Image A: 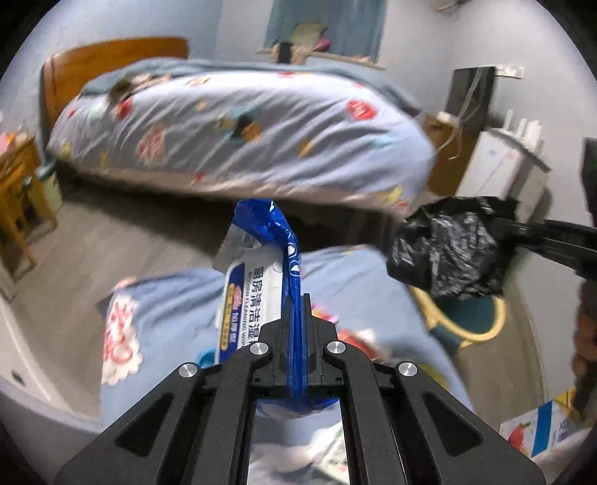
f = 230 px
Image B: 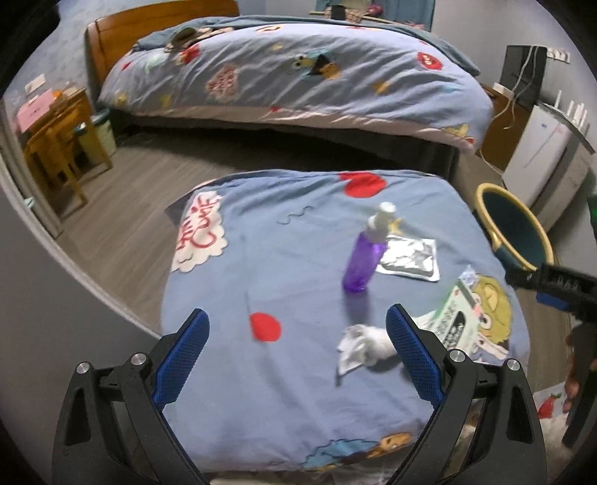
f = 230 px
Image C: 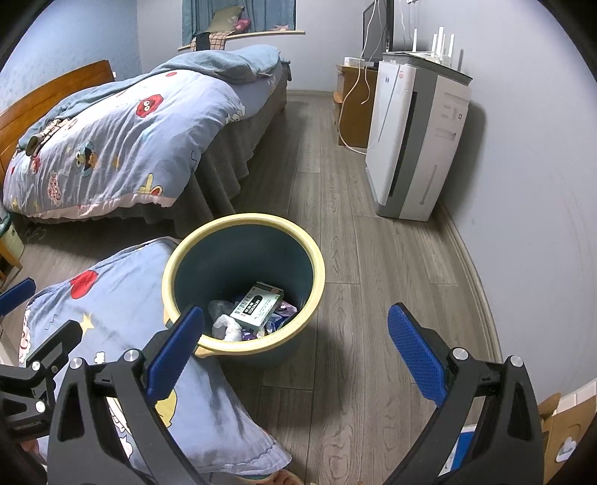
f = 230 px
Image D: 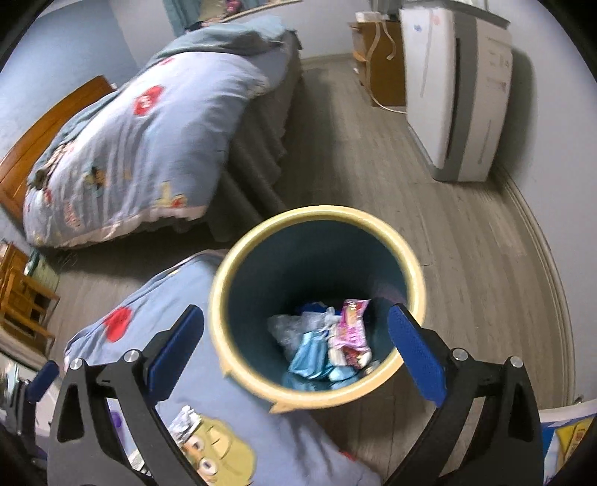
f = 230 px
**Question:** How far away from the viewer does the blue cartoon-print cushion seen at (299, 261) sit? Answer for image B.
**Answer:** 294 millimeters

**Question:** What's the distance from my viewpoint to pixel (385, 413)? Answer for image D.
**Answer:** 347 millimeters

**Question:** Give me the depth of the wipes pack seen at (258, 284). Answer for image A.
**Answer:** 144 millimeters

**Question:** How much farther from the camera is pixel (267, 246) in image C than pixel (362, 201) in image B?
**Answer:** 95 millimeters

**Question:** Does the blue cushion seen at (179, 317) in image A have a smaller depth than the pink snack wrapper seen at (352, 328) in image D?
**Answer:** yes

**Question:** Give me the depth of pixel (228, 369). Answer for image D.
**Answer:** 227 millimeters

